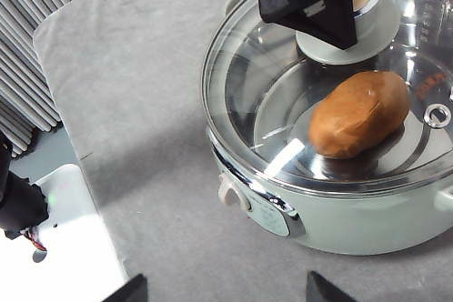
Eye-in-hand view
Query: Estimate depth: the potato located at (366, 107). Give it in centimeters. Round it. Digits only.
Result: 33
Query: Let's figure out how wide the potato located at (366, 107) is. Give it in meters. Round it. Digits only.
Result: 0.06
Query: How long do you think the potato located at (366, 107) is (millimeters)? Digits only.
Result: 89
